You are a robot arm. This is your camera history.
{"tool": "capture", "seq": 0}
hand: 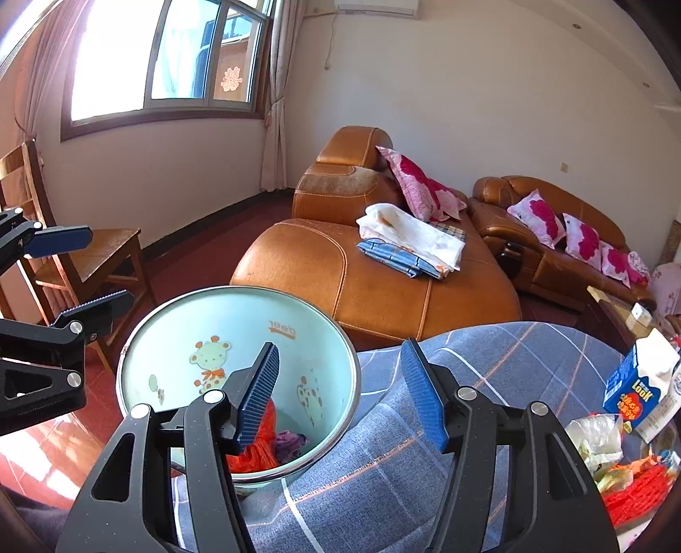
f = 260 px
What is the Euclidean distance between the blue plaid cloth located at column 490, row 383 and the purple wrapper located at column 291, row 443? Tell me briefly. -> Around 27 cm, point to point.
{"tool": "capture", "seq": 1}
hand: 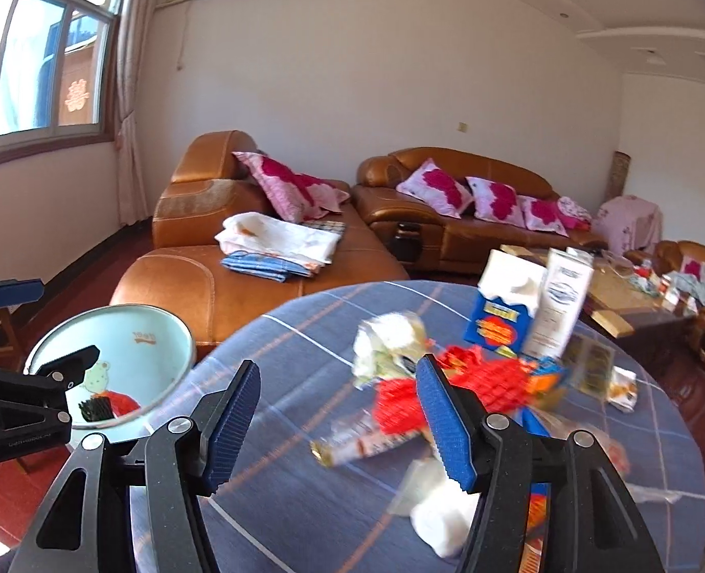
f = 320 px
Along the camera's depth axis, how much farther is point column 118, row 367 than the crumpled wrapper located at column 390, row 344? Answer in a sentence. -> Point column 118, row 367 sits 13 cm further back.
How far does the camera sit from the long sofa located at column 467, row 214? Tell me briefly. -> 224 cm from the camera.
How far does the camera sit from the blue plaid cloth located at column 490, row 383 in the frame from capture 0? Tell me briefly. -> About 19 cm from the camera.
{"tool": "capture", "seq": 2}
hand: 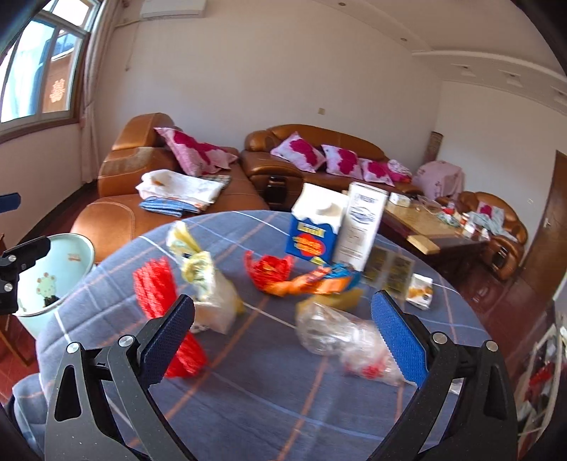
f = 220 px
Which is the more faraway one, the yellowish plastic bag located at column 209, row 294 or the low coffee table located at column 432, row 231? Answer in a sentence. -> The low coffee table is the more distant one.
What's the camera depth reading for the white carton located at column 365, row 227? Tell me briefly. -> About 31 cm from the camera.
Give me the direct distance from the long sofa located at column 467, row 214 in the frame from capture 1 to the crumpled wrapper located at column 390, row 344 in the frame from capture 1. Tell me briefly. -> 226 cm or so.
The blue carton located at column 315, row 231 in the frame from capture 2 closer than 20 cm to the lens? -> No.
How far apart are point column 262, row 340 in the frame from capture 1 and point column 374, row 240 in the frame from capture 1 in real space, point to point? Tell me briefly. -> Somewhere around 116 cm.
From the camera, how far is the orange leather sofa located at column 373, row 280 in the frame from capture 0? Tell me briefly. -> Approximately 79 cm.
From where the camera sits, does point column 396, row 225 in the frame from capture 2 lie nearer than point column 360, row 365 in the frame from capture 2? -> No.
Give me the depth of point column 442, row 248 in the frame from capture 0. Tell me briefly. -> Maybe 91 cm.
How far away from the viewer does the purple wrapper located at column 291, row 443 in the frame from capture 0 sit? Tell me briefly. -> Close to 31 cm.
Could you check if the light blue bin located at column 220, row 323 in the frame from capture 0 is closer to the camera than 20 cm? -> No.
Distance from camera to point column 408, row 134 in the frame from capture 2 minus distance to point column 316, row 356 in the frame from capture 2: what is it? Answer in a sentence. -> My estimate is 293 cm.
